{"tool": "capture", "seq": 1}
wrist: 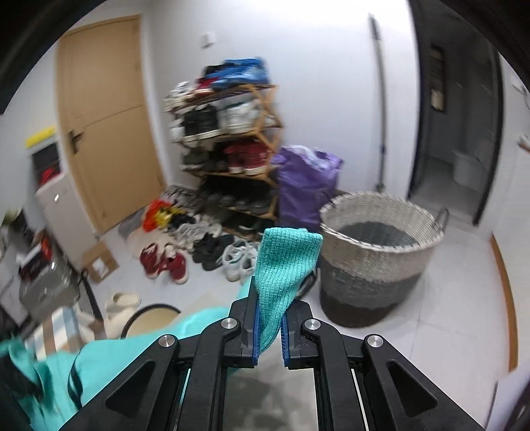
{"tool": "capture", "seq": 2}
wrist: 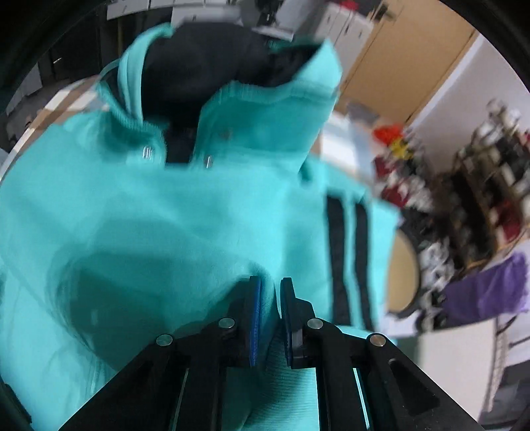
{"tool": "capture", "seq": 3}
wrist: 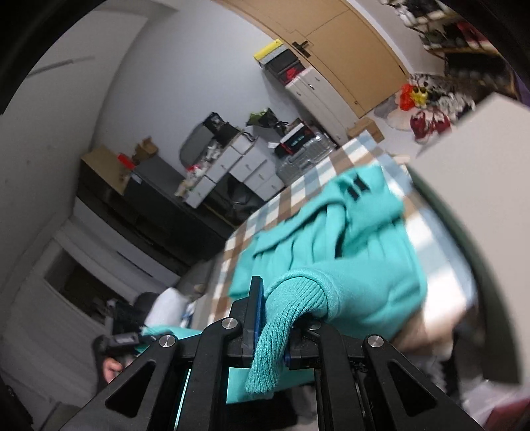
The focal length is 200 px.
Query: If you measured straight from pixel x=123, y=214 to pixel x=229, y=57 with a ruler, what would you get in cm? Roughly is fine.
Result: ~217 cm
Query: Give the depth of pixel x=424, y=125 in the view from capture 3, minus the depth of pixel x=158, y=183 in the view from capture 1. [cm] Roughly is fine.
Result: -101 cm
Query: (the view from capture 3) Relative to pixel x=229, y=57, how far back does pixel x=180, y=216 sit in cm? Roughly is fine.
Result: ~64 cm
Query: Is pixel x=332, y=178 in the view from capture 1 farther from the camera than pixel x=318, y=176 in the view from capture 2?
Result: Yes
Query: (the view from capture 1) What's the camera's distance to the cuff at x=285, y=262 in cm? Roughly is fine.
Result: ~10 cm
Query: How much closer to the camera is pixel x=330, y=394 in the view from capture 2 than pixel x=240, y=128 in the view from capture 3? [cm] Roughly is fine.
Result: 179 cm
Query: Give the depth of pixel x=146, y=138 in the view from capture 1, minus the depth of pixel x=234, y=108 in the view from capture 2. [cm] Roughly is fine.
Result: 138 cm
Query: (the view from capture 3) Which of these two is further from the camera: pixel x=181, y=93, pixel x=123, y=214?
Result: Pixel x=123, y=214
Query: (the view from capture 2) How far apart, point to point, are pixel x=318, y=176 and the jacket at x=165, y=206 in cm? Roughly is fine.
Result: ~15 cm
